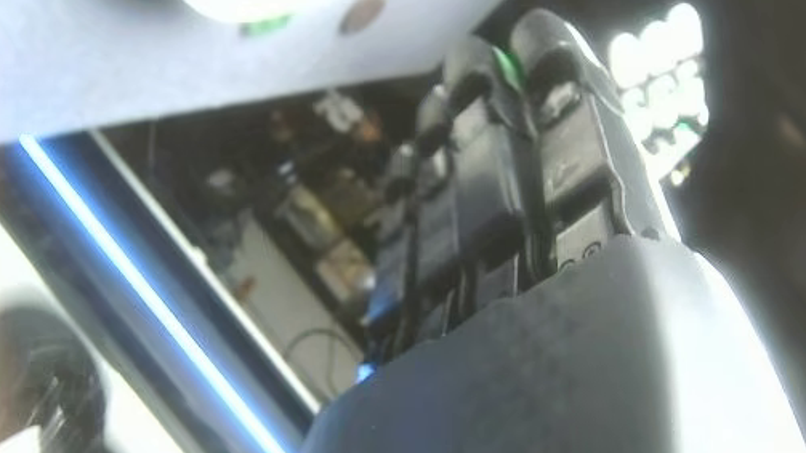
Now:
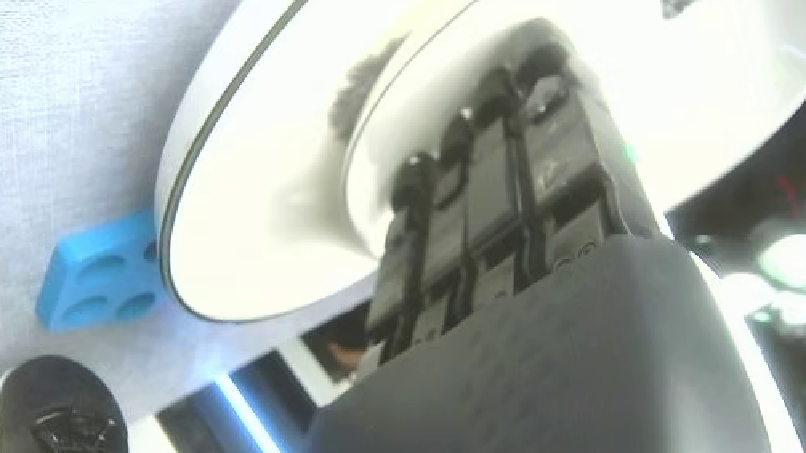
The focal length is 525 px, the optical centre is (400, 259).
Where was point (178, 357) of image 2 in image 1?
[78, 66]
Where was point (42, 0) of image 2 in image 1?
out of view
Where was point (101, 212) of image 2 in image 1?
out of view
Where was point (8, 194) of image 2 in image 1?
out of view
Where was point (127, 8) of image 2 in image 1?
out of view
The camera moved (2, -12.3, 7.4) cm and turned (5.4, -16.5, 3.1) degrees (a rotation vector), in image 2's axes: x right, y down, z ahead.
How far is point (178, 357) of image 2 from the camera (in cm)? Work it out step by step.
In image 1: (78, 66)
Lens distortion: small
Without the rotation = (78, 66) rotated by (-5.4, 16.5, -3.1) degrees = (258, 151)
Parallax in y = 151 - 357 = -206 px
Pixels from centre = 151 - 259 = -108 px
Depth = (focal length * move down - pixels from centre * move ahead) / parallax = (525 * (-12.3) - (-108) * 7.4) / (-206) = (-6457.5 - (-799.2)) / (-206) = -5658.3 / (-206) = 27.5 cm
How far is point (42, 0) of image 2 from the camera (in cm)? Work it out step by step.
In image 1: out of view, so can't triangulate
Estimated depth ≈ 8.7 cm
